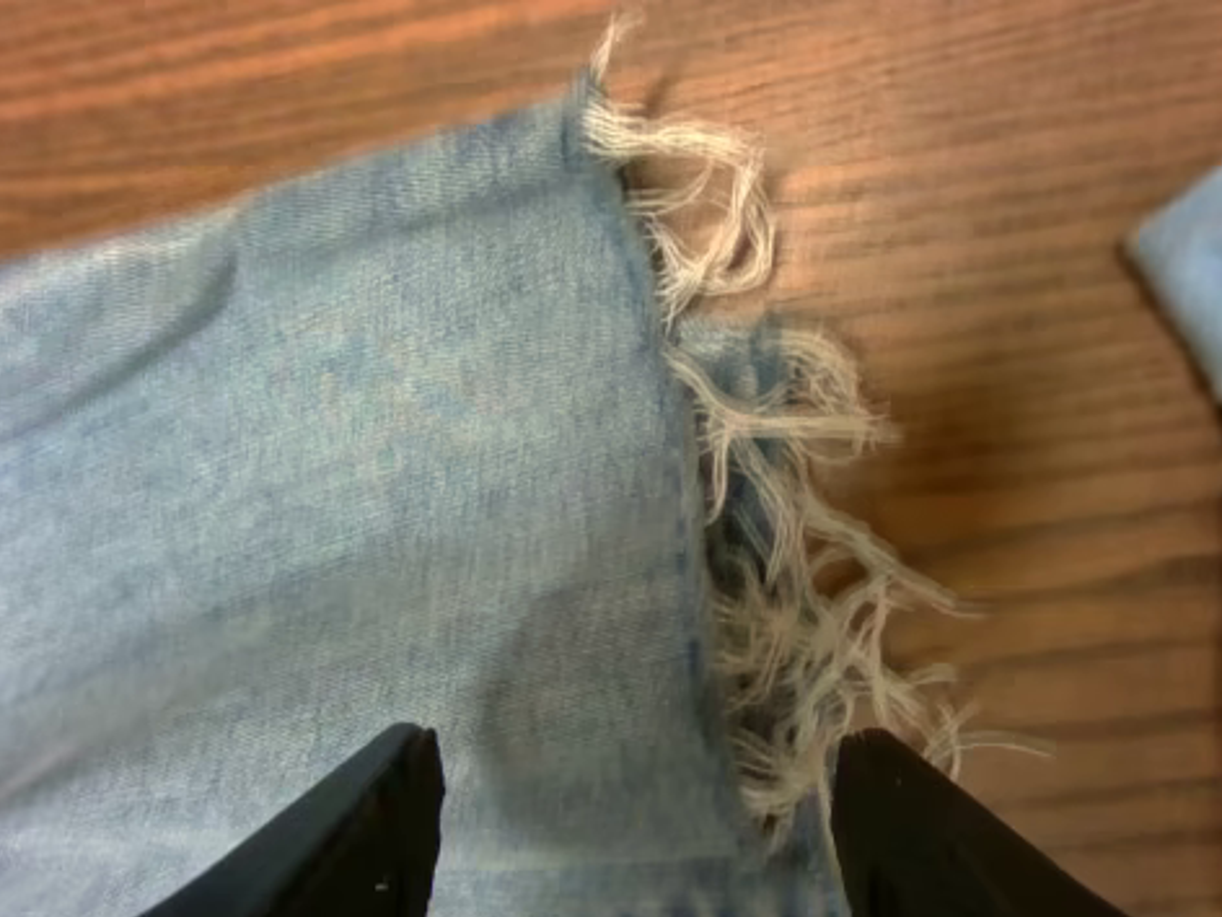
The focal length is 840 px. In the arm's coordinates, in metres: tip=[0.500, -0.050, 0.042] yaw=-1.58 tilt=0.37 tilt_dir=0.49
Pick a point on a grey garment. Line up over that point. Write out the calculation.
Grey garment: pixel (260, 493)
Spot straight below the gripper: (681, 652)
Gap right in the picture ~ -0.077 m
Gap up in the picture ~ 0.022 m
Picture right, in the arm's axes = (cos(yaw), sin(yaw)) = (cos(-1.58), sin(-1.58)) = (-0.009, -1.000)
Picture up, in the arm's axes = (-sin(yaw), cos(yaw)) = (1.000, -0.009)
Move = gap right * picture right + gap up * picture up = -0.077 * (-0.009, -1.000) + 0.022 * (1.000, -0.009) = (0.023, 0.077) m
Target = tip + move = (0.500, -0.050) + (0.023, 0.077) = (0.523, 0.027) m
Distance to move = sqrt(0.023**2 + 0.077**2) = 0.080 m
Lined up already (within 0.02 m)? 0.080 >= 0.02, so no
